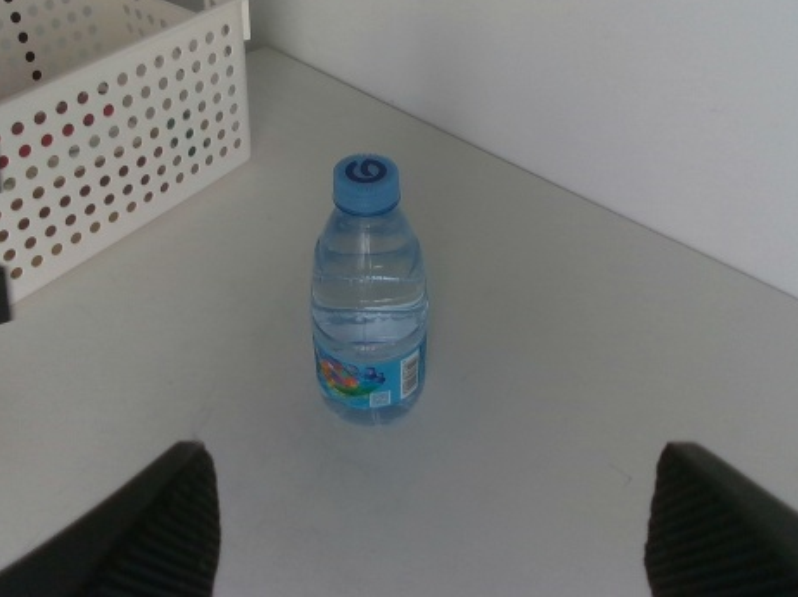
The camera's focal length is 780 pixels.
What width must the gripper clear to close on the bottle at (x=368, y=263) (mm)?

~60 mm.

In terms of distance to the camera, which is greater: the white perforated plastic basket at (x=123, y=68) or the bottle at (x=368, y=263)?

The white perforated plastic basket.

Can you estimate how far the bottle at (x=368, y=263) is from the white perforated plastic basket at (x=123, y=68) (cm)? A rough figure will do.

~25 cm.

